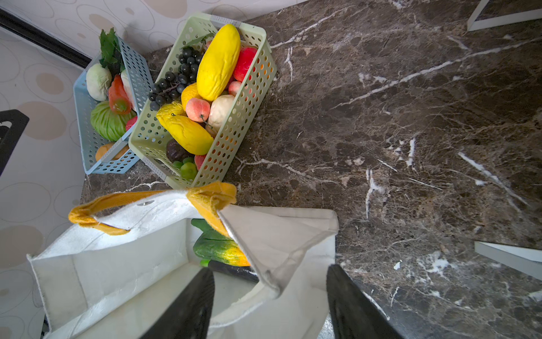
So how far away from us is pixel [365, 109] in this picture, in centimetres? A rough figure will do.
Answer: 31 centimetres
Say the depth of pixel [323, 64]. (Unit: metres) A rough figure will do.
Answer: 0.35 metres
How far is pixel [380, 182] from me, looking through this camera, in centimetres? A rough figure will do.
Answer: 29 centimetres
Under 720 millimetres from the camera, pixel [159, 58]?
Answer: Yes
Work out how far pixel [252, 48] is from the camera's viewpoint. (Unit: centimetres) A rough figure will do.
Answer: 35 centimetres
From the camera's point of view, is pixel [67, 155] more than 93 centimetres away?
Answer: No
